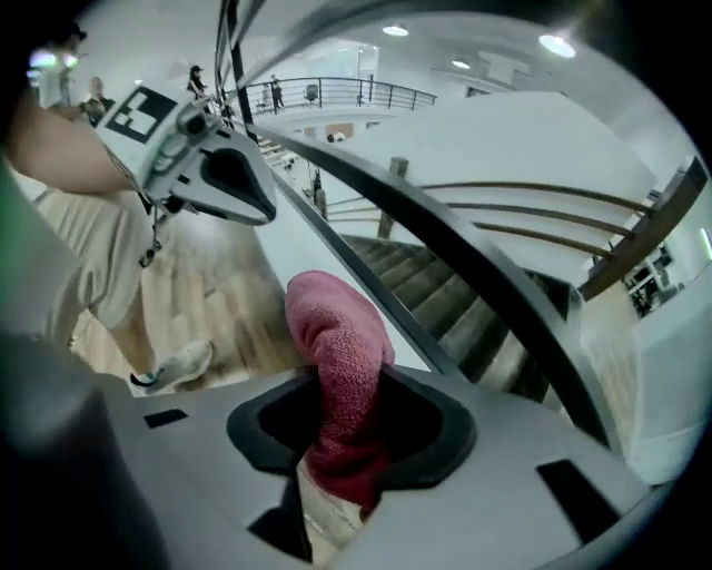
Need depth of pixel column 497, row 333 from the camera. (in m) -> ~0.833 m
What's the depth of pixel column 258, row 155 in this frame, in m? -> ~0.150 m
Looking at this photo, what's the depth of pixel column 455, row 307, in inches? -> ~43.1 in
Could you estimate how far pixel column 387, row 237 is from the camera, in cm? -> ~254.7 cm
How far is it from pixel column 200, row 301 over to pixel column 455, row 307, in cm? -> ~147.5 cm
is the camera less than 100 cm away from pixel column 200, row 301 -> yes
